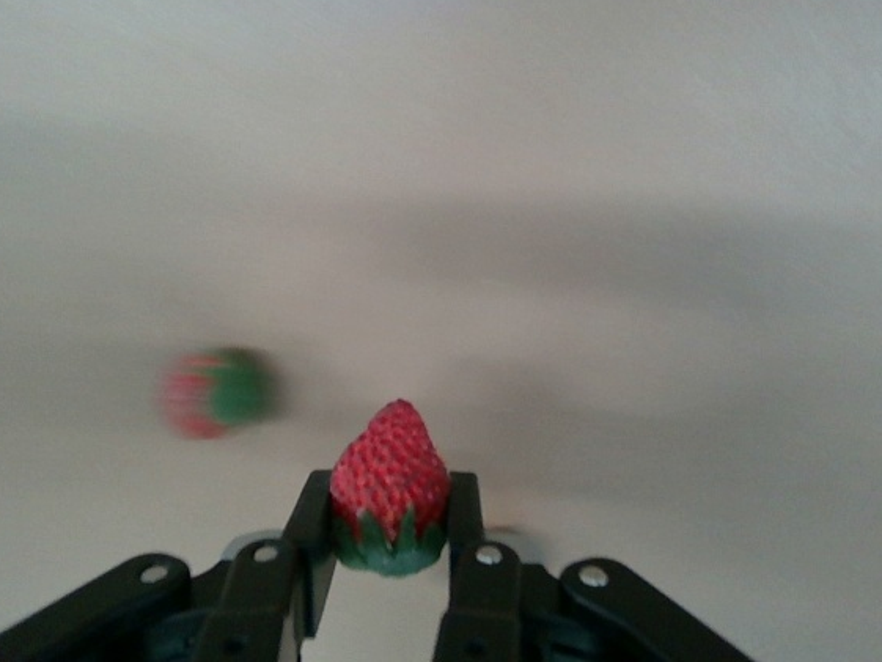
the red strawberry at pixel (x=390, y=486) - width (inches): 1
the red strawberry at pixel (x=390, y=486) depth estimate (inches): 6
